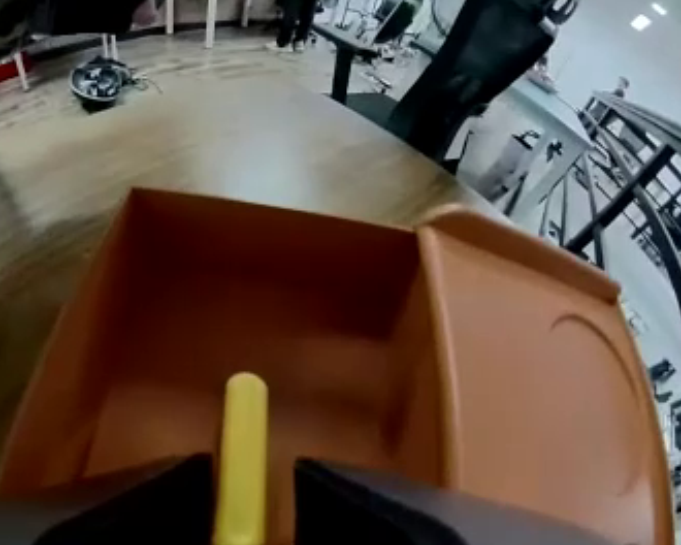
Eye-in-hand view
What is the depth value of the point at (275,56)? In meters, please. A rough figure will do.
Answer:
About 2.41 meters
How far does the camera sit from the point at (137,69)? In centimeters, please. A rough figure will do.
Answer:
About 165 centimeters
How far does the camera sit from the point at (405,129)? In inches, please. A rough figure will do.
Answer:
About 33 inches
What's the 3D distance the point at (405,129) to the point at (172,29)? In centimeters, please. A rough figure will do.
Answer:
About 284 centimeters
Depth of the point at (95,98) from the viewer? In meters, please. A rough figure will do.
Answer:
About 1.21 meters
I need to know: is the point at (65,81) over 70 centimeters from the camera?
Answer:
Yep
